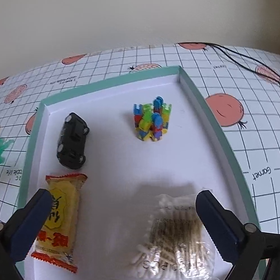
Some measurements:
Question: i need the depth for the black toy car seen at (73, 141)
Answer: The depth is 19.5 cm.

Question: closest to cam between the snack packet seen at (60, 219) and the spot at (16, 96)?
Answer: The snack packet seen at (60, 219) is nearer the lens.

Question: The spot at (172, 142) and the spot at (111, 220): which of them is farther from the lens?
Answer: The spot at (172, 142) is more distant.

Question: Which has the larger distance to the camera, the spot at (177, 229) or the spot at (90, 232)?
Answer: It would be the spot at (90, 232).

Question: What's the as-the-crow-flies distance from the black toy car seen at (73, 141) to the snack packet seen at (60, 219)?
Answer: approx 9.2 cm

